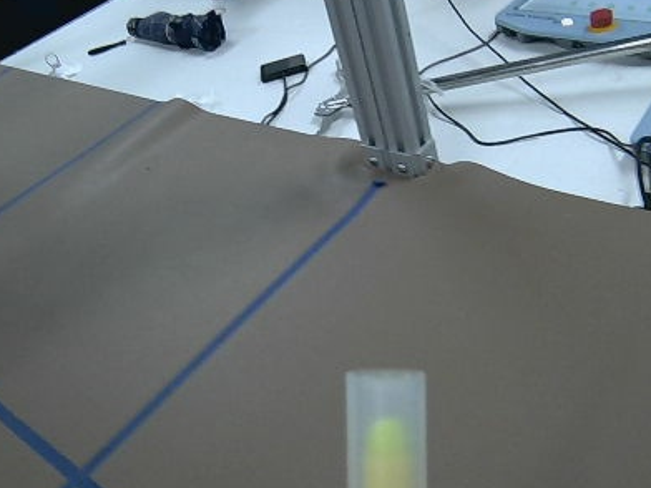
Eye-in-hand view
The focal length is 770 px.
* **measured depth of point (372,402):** 16.9 centimeters
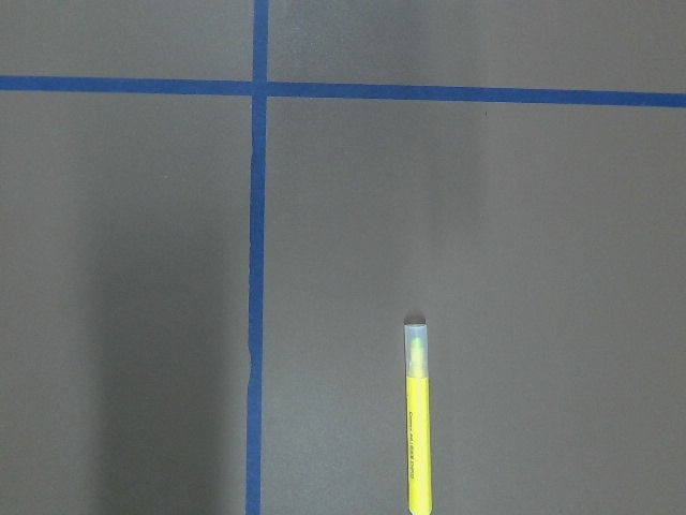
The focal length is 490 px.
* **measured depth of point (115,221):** 34.1 centimeters
